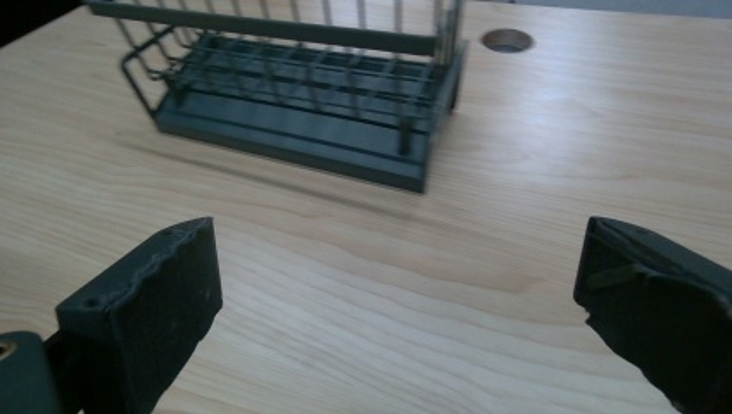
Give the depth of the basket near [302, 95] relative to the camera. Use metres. 0.291
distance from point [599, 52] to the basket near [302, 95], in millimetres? 271
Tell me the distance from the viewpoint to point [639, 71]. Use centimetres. 31.5
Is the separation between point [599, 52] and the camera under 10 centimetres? no
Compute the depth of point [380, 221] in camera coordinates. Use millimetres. 234
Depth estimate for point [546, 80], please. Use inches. 12.5
